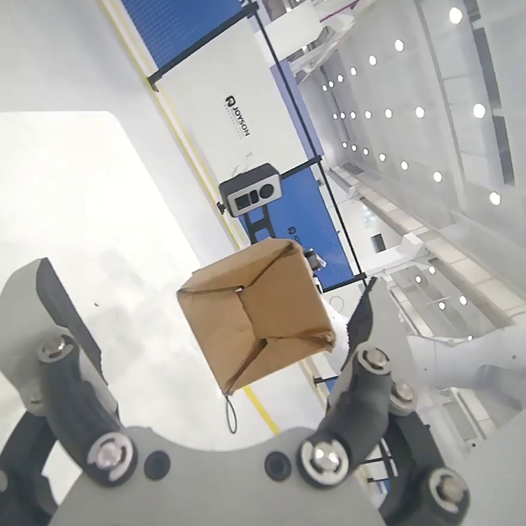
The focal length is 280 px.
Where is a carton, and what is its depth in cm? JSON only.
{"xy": [255, 314], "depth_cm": 19.9}
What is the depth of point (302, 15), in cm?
426.7
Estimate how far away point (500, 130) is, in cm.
392.9
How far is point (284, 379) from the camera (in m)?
2.959
